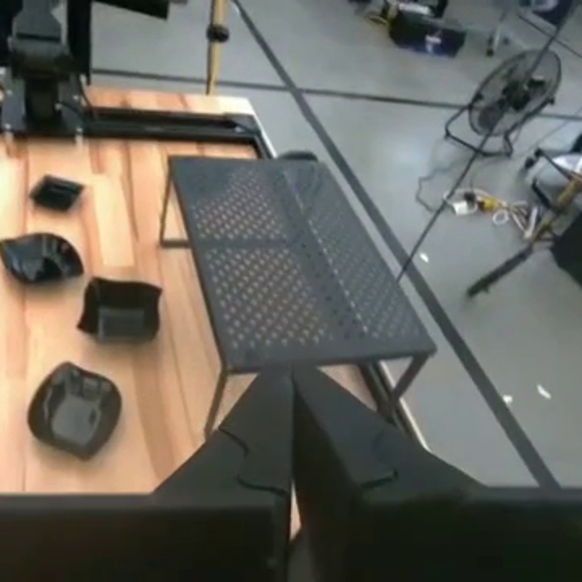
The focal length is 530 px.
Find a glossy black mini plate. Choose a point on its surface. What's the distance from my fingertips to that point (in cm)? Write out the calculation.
Where the fingertips would meet: pixel (290, 383), depth ~ 10.9 cm
Glossy black mini plate: pixel (76, 401), depth ~ 51.7 cm
Forward = object depth - fingertip depth = 51.7 - 10.9 = 40.8 cm
Right of the fingertips ~ -17.1 cm
Down from the fingertips ~ 8.8 cm
Straight-line distance = sqrt(forward**2 + right**2 + down**2) = sqrt(40.8**2 + (-17.1)**2 + 8.8**2) = 45.1 cm
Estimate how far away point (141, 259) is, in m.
0.709
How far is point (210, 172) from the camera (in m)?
0.646
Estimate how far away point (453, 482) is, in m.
0.060
